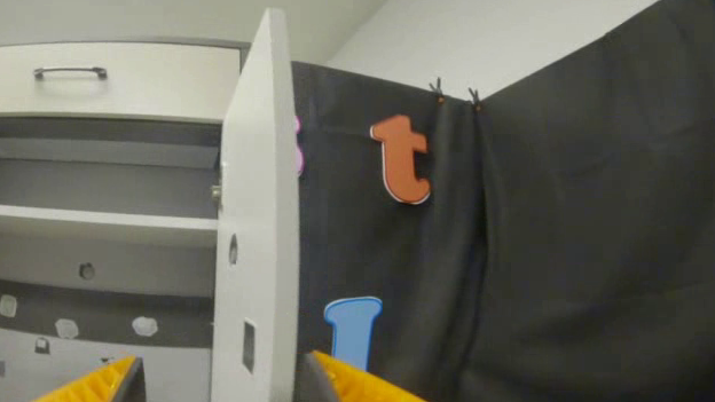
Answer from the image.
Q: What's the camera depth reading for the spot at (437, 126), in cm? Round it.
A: 114 centimetres.
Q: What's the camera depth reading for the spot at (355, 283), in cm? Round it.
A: 87 centimetres.
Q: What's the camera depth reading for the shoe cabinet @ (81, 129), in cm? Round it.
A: 41 centimetres.
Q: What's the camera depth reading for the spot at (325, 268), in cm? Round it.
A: 85 centimetres.
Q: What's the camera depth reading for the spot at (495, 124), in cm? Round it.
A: 117 centimetres.
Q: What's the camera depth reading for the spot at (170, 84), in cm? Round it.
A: 45 centimetres.
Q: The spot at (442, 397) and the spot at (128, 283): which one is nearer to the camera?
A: The spot at (128, 283).
